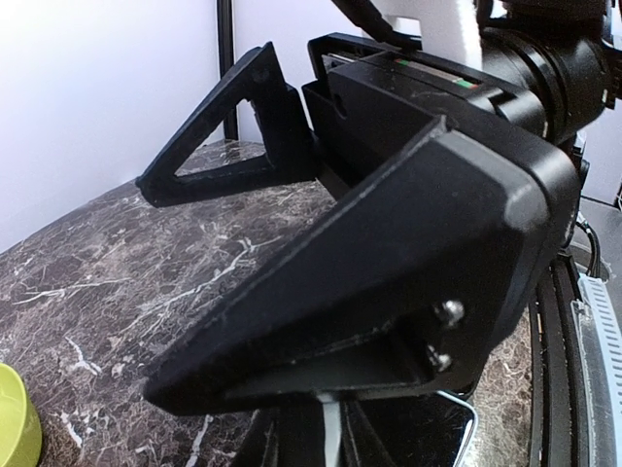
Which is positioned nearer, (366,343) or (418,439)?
(366,343)

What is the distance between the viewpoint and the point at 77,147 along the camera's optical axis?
0.513m

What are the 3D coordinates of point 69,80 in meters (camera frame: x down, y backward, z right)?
(-0.280, -0.457, -0.424)

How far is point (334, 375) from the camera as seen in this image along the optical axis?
0.236 feet

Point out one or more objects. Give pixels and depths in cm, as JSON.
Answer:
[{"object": "phone", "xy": [442, 433], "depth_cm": 18.8}]

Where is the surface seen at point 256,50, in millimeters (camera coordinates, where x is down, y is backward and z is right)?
(-80, -128, -20)

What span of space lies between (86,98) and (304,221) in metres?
0.477

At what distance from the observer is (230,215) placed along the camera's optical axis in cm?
47.7

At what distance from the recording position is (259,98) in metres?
0.134

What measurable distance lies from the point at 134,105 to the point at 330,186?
2.107ft

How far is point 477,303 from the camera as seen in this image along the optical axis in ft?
0.153

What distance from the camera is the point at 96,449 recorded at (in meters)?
0.177

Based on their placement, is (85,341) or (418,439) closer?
(418,439)

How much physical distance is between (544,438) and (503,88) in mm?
259

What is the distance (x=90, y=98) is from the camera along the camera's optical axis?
0.511m

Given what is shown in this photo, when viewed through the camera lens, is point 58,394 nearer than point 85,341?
Yes

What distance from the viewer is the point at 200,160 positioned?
2.309ft

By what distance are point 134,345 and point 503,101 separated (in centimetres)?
31.6
